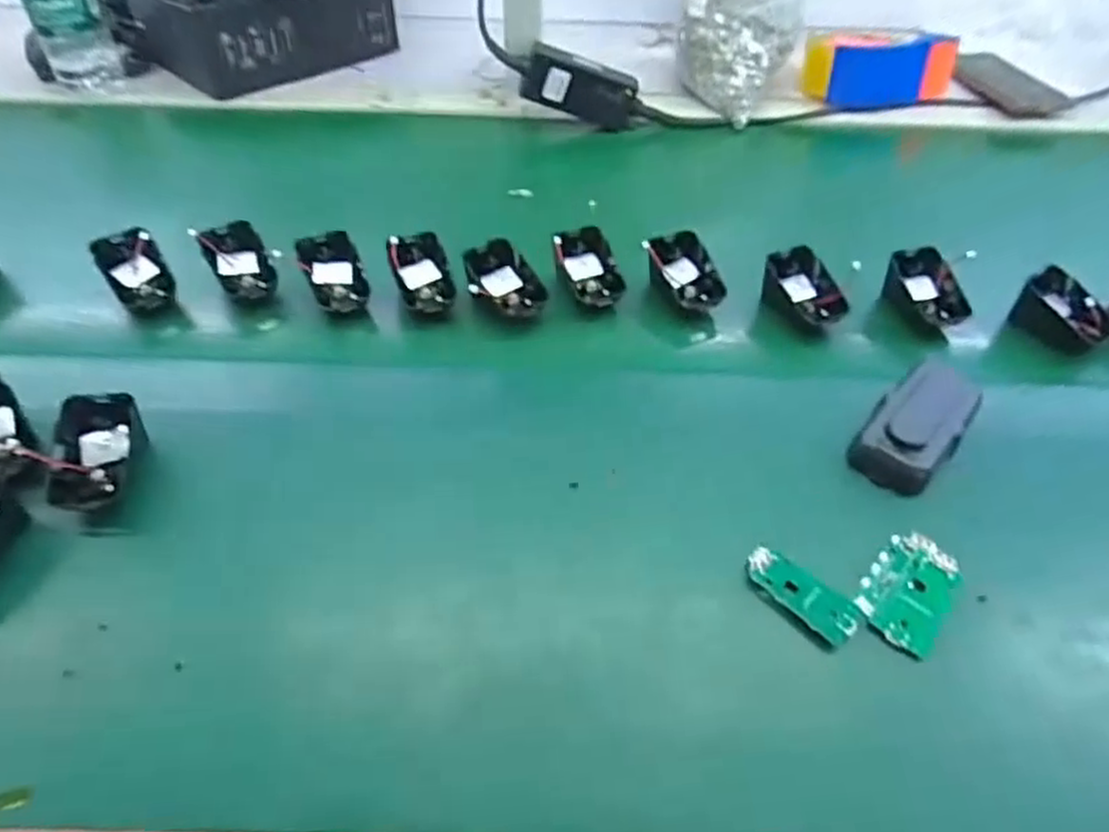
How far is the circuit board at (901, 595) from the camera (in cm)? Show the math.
Opposite edges: (942, 549), (883, 638)
Real size ≈ 5.9 cm
Size in pixels = √((942 − 883)² + (638 − 549)²) = 107 px
Focal length ≈ 750 px
Depth = focal length × real size / size in pixels = 750 × 5.9 / 107 = 41.4 cm
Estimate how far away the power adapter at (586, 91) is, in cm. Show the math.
Opposite edges: (525, 68), (635, 110)
Real size ≈ 12.0 cm
Size in pixels = √((635 − 525)² + (110 − 68)²) = 118 px
Depth = focal length × real size / size in pixels = 750 × 12.0 / 118 = 76.3 cm
